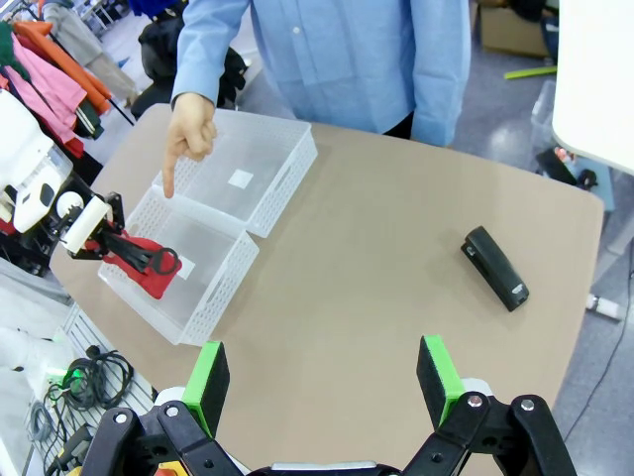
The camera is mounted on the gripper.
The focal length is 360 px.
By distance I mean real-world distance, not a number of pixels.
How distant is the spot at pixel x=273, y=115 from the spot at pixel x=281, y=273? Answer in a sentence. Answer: The distance is about 182.5 centimeters.
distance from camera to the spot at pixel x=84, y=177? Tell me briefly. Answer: Close to 177.3 centimeters.
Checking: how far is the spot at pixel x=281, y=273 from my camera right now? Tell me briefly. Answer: Close to 57.9 centimeters.
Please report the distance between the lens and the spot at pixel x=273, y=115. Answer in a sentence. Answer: The spot at pixel x=273, y=115 sits about 217.3 centimeters away.
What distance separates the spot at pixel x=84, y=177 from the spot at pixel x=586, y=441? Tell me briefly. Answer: Roughly 272.7 centimeters in a straight line.
